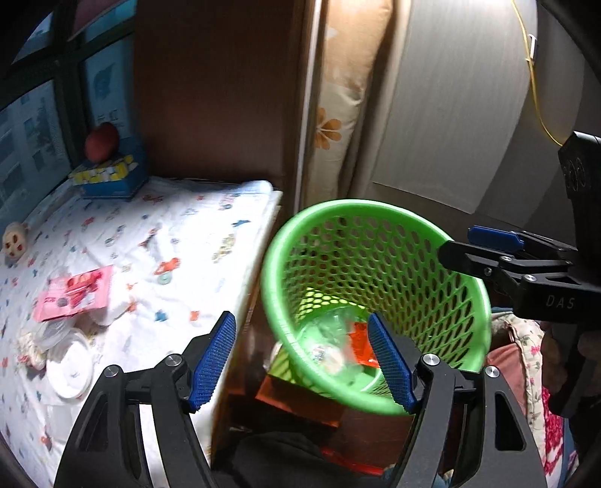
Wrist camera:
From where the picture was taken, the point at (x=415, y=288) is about 13.4 inches away.
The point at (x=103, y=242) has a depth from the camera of 11.5 inches.
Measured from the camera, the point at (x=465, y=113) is 14.8 inches away.
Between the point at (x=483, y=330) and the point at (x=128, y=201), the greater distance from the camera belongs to the point at (x=128, y=201).
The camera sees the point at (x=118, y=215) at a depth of 13.3 inches.
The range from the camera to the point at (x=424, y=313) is 12.8 inches.
